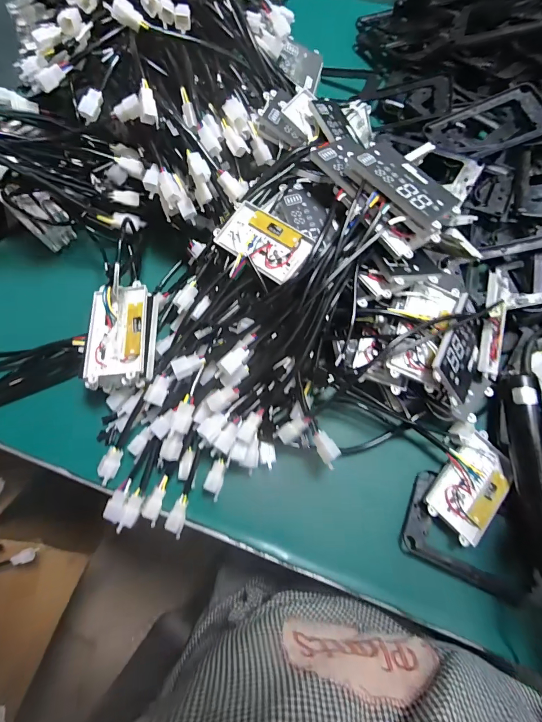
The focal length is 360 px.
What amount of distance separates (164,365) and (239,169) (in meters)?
0.282

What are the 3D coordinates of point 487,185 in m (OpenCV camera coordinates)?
(0.308, -0.250, 0.515)

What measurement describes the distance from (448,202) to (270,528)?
38.0cm

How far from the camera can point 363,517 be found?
0.402 meters

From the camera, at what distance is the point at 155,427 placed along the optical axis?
15.07 inches

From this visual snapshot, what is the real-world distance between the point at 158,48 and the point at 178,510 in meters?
0.537

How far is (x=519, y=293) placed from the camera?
458 millimetres

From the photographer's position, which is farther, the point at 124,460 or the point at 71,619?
the point at 71,619

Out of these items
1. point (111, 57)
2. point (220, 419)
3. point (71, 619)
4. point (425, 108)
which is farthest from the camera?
point (71, 619)

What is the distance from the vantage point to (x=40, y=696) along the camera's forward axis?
884mm

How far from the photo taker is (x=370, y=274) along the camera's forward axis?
0.387 meters

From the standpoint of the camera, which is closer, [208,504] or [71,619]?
[208,504]

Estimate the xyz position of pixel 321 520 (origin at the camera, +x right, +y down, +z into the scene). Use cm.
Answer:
(5.6, 17.6, 40.0)

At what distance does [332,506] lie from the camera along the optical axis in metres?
0.406

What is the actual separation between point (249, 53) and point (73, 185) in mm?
269

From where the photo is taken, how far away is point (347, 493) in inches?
16.11

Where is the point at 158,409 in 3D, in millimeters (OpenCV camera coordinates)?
(-128, 55, 410)

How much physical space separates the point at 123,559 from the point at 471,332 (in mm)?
1228

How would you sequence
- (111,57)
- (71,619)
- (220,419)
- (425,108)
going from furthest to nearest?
(71,619), (425,108), (111,57), (220,419)

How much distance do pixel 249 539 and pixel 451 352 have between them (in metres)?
0.283

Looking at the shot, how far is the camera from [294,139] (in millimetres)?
450

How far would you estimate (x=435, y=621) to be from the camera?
1.236ft
